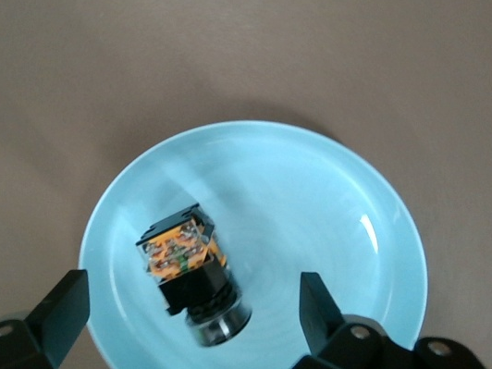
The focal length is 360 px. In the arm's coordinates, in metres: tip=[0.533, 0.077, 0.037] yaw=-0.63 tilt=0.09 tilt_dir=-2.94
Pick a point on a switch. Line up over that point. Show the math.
Switch: at (187, 267)
Spot straight below the gripper: (198, 272)
Gap right in the picture ≈ -0.006 m
Gap up in the picture ≈ 0.002 m
Picture right, in the arm's axes = (cos(yaw), sin(yaw)) = (cos(-0.63), sin(-0.63)) = (0.808, -0.589)
Picture up, in the arm's axes = (-sin(yaw), cos(yaw)) = (0.589, 0.808)
Move = gap right * picture right + gap up * picture up = -0.006 * (0.808, -0.589) + 0.002 * (0.589, 0.808) = (-0.004, 0.005) m
New position = tip + move = (0.533, 0.077) + (-0.004, 0.005) = (0.529, 0.082) m
Length of the move = sqrt((-0.004)^2 + 0.005^2) = 0.006 m
Lined up already (within 0.02 m)? 0.006 < 0.02, so yes
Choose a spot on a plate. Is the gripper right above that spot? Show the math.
Plate: at (306, 198)
Spot straight below the gripper: (198, 272)
Gap right in the picture ≈ 0.058 m
Gap up in the picture ≈ 0.032 m
Picture right, in the arm's axes = (cos(yaw), sin(yaw)) = (cos(-0.63), sin(-0.63)) = (0.808, -0.589)
Picture up, in the arm's axes = (-sin(yaw), cos(yaw)) = (0.589, 0.808)
Move = gap right * picture right + gap up * picture up = 0.058 * (0.808, -0.589) + 0.032 * (0.589, 0.808) = (0.066, -0.008) m
New position = tip + move = (0.533, 0.077) + (0.066, -0.008) = (0.599, 0.069) m
Length of the move = sqrt(0.066^2 + (-0.008)^2) = 0.066 m
Lined up (within 0.02 m)? 0.066 >= 0.02, so no
